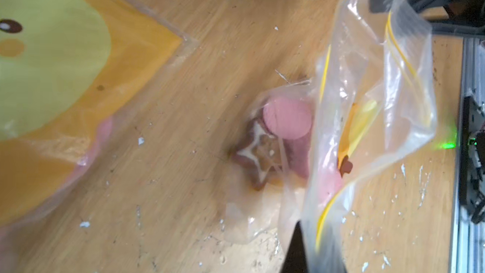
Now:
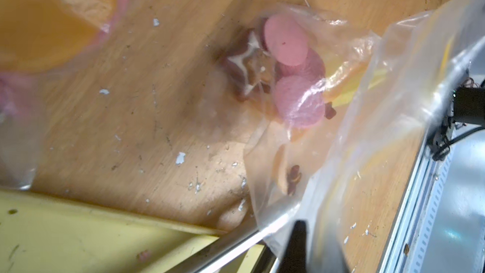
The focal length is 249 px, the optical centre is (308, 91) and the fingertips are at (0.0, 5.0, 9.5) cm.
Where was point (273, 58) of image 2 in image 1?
[279, 138]
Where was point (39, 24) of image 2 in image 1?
[8, 177]
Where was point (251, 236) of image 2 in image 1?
out of view
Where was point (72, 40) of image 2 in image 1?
[46, 181]
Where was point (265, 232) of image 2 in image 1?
out of view
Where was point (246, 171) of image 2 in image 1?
out of view
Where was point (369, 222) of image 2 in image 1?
out of view
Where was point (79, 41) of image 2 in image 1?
[54, 181]
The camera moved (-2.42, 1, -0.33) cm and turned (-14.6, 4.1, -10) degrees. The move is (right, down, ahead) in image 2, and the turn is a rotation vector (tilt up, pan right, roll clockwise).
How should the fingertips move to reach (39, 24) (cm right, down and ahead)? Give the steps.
In image 1: (8, 177)
Lens distortion: small
Corrected for the turn = (8, 177) rotated by (14.6, -4.1, 10) degrees = (-35, 58)
Disparity in x = -35 − 39 = -74 px
Pixels from centre = -35 − 308 = -343 px
Depth = (focal length × move right − pixels from centre × move ahead) / disparity = (249 × (-2.42) − (-343) × (-0.33)) / (-74) = (-602.58 − 113.19) / (-74) = -715.77 / (-74) = 9.7 cm
Right of the camera ≈ -10.5 cm
Down from the camera ≈ -2.4 cm
From the fingertips = (right, down, depth) − fingertips = (-10.5, -2.4, 9.7) − (0.0, 5.0, 9.5) = (-10.5, -7.4, 0.2) cm
Is that point where the fingertips would close? no
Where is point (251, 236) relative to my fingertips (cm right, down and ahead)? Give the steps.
In image 1: out of view, so can't triangulate
Estimated depth ≈ 18.1 cm
Right of the camera ≈ -4.2 cm
Down from the camera ≈ 9.9 cm
From the fingertips = (right, down, depth) − fingertips = (-4.2, 9.9, 18.1) − (0.0, 5.0, 9.5) = (-4.2, 4.9, 8.6) cm
Is that point where the fingertips would close? no
